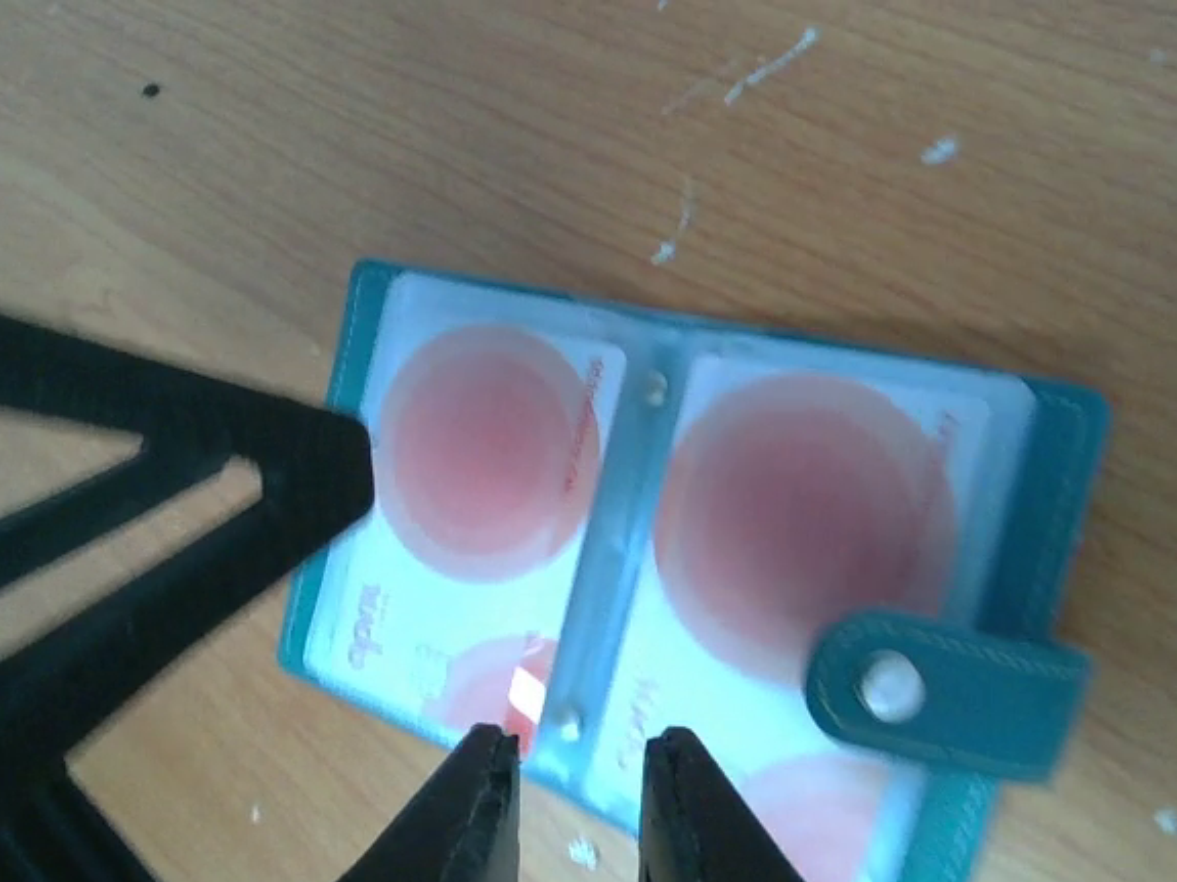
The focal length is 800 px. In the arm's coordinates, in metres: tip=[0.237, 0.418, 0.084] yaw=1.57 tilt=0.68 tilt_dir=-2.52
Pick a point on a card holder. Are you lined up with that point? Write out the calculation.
Card holder: pixel (588, 625)
Spot straight below the gripper: (720, 682)
Gap right in the picture ≈ -0.027 m
Gap up in the picture ≈ 0.009 m
Picture right, in the arm's axes = (cos(yaw), sin(yaw)) = (cos(1.57), sin(1.57)) = (0.001, 1.000)
Picture up, in the arm's axes = (-sin(yaw), cos(yaw)) = (-1.000, 0.001)
Move = gap right × picture right + gap up × picture up = -0.027 × (0.001, 1.000) + 0.009 × (-1.000, 0.001) = (-0.009, -0.027) m
Goal = tip + move = (0.237, 0.418) + (-0.009, -0.027) = (0.228, 0.391) m
Distance to move = √((-0.009)² + (-0.027)²) = 0.028 m
Lined up (within 0.02 m)? 0.028 ≥ 0.02, so no
